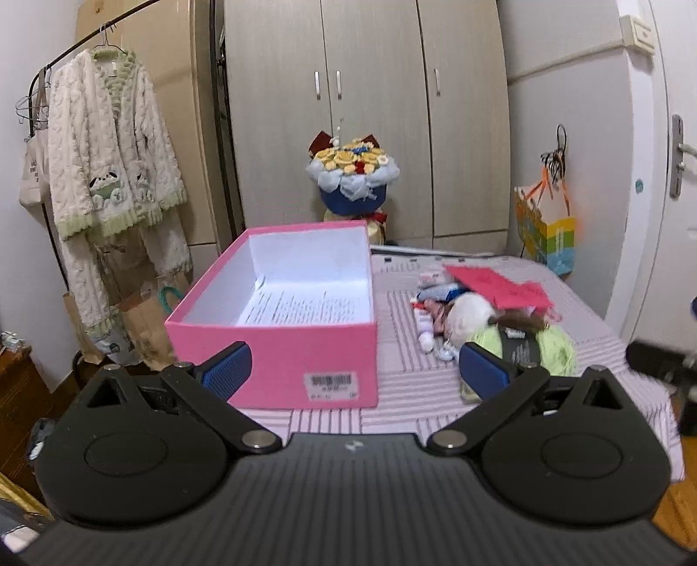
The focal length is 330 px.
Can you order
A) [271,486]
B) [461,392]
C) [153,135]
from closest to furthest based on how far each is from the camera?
[271,486]
[461,392]
[153,135]

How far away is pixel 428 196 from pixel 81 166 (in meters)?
1.195

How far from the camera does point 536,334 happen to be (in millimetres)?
289

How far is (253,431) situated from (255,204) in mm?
1160

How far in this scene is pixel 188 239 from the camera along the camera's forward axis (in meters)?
1.277

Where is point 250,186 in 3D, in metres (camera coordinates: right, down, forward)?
(-0.368, -0.298, 1.111)

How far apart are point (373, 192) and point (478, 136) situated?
54.5 cm

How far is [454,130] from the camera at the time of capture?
109.5 centimetres

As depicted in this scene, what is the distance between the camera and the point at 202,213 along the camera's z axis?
1239 mm

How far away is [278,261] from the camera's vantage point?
1.818 feet

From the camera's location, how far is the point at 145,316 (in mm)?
987

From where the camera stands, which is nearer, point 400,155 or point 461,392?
point 461,392

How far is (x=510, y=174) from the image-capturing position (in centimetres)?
117.9

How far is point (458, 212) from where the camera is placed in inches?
48.09

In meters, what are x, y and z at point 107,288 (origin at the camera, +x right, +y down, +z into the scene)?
(-1.169, 0.093, 1.233)

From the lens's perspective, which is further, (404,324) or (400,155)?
(400,155)

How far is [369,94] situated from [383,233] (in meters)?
0.500
